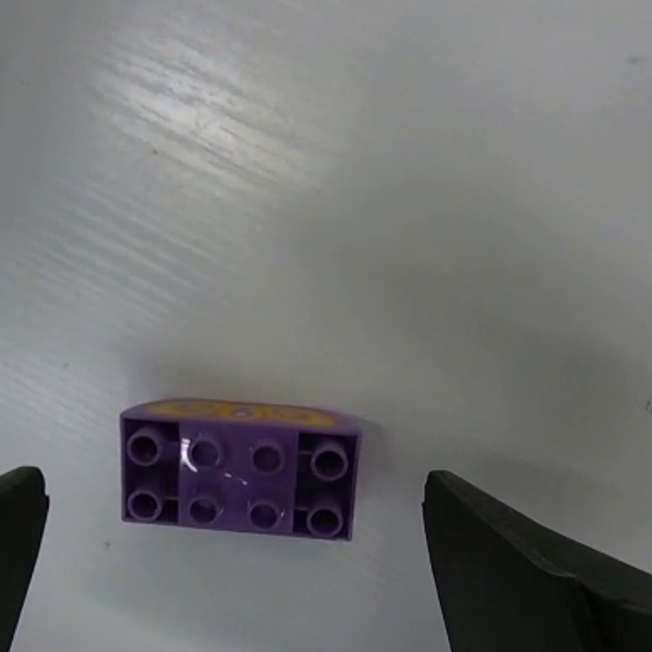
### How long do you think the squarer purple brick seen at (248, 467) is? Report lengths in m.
~0.060 m

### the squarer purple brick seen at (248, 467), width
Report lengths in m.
~0.033 m

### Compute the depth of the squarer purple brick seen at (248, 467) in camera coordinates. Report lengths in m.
~0.168 m

